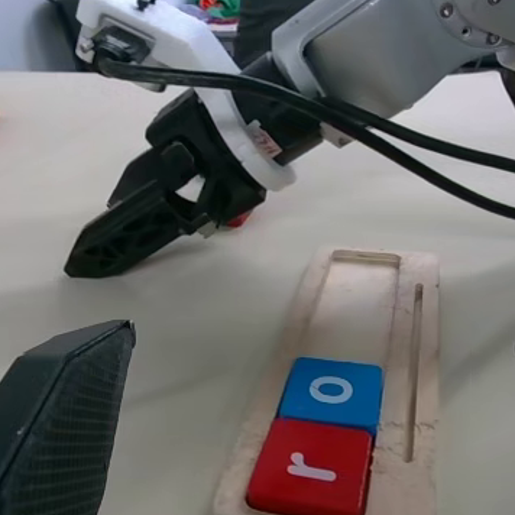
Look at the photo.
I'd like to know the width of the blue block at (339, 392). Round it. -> 3 cm
